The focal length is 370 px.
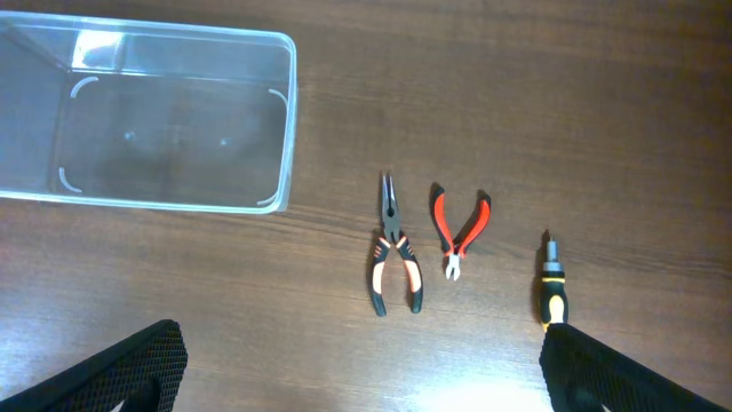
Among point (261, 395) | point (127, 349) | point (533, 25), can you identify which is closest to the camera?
point (127, 349)

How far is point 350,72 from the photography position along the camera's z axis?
1.577 ft

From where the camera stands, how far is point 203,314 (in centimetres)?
43.7

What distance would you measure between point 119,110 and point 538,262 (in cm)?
55.6

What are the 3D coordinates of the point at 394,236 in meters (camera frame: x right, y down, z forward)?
(0.038, 0.038, 0.446)

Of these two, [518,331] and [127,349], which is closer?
[127,349]

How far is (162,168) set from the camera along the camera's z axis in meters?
0.46

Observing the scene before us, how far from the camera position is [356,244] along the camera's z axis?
1.486 feet

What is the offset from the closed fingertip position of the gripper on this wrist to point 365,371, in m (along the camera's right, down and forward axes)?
(0.003, 0.161, 0.340)

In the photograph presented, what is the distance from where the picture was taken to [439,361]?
1.440 ft

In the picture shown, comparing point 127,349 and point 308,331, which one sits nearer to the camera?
point 127,349

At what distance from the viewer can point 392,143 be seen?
470 mm

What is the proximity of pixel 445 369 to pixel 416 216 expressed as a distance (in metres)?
0.18

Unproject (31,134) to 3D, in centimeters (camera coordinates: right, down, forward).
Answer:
(-38.9, -8.2, 43.1)

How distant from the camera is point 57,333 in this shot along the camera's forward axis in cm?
42.8

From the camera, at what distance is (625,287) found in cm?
45.7

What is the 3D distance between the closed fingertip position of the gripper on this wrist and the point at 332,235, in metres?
0.36

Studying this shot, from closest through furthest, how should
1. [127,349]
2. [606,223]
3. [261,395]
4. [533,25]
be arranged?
[127,349] < [261,395] < [606,223] < [533,25]

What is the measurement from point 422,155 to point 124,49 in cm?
36.7

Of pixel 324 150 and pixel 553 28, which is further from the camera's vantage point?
pixel 553 28

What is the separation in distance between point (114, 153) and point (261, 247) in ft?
0.71

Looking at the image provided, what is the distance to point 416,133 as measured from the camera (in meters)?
0.47

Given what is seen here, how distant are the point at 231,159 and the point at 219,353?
0.23m

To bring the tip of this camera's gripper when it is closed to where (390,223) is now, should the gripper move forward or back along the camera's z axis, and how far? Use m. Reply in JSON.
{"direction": "forward", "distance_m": 0.352}

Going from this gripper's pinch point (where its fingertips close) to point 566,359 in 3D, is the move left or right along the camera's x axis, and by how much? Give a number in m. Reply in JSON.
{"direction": "right", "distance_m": 0.047}

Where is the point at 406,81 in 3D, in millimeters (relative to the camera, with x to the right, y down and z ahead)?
(57, -159, 482)

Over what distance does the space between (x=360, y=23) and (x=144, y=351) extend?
49.5cm
